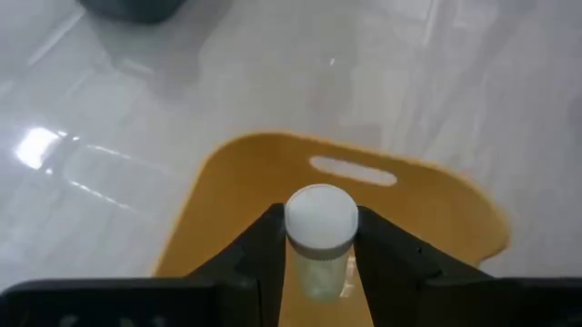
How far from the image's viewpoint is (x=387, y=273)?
75 mm

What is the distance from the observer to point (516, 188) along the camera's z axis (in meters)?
0.22

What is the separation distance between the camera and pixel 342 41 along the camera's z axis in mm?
289

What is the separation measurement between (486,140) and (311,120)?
0.15 m

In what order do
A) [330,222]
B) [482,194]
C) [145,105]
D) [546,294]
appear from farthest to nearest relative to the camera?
[145,105] → [482,194] → [330,222] → [546,294]

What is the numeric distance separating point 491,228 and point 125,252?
0.23 meters

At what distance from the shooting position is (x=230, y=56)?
0.932ft

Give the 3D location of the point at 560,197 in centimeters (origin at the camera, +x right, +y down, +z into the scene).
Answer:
(20.1, 2.4, 22.0)

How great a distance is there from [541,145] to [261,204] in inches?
9.19

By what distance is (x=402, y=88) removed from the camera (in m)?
0.26

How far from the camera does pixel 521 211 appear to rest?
21.6cm

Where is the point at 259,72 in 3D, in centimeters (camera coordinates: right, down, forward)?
(-3.2, -8.8, 27.5)

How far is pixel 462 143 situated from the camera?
0.787 ft

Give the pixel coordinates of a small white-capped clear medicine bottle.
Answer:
(320, 238)

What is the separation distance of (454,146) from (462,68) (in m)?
0.09

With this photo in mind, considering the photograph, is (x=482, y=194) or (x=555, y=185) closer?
(x=482, y=194)

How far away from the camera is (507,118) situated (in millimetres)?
249

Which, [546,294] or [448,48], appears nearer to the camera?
[546,294]
